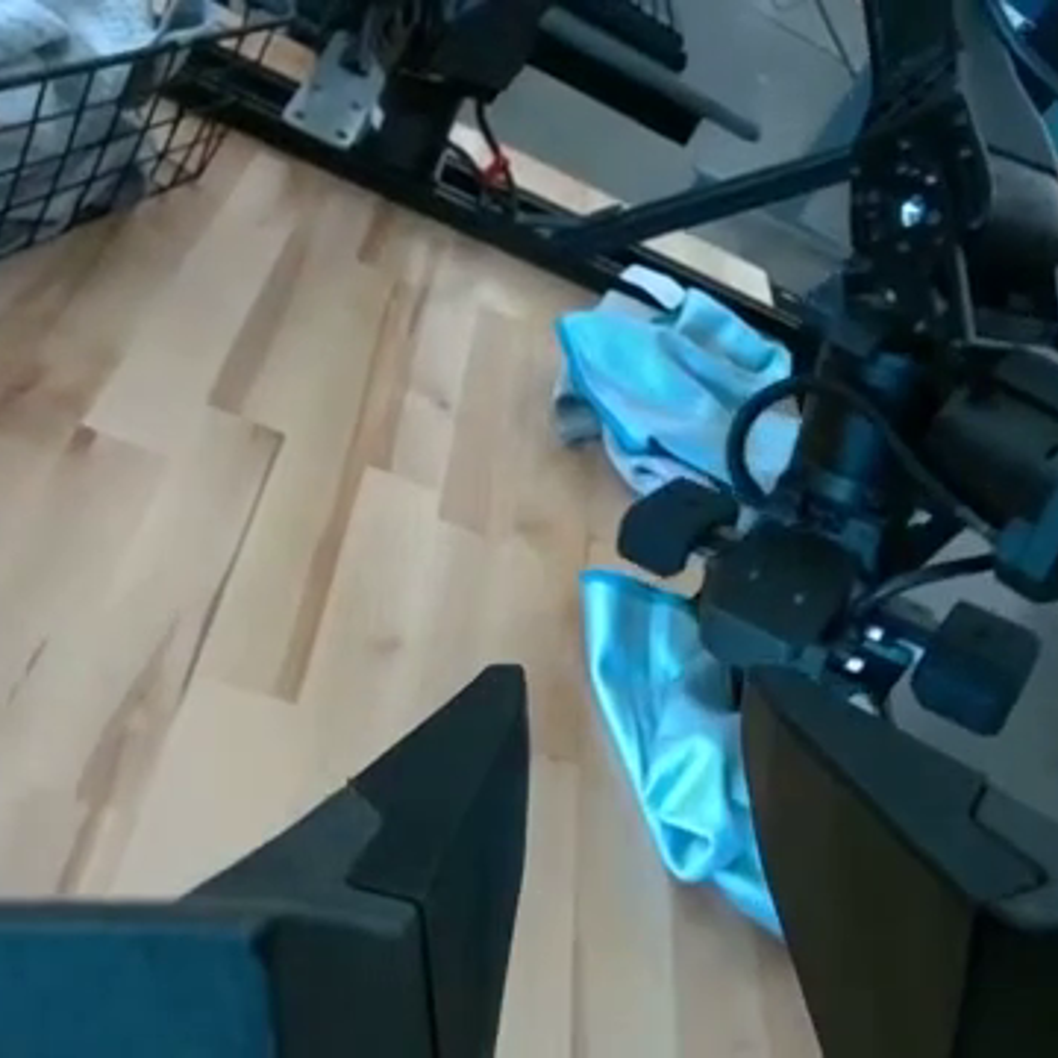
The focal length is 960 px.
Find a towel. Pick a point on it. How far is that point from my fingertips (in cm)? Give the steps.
Where the fingertips would meet: at (640, 704), depth: about 11.0 cm
Towel: at (662, 739), depth: about 42.9 cm
Ahead = object depth - fingertip depth = 42.9 - 11.0 = 31.9 cm
Right of the fingertips: about 4.0 cm
Down from the fingertips: about 7.1 cm
Total distance = sqrt(ahead^2 + right^2 + down^2) = sqrt(31.9^2 + 4.0^2 + 7.1^2) = 32.9 cm
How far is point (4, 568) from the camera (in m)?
0.379
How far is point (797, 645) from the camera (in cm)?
40.5
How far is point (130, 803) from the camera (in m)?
0.342
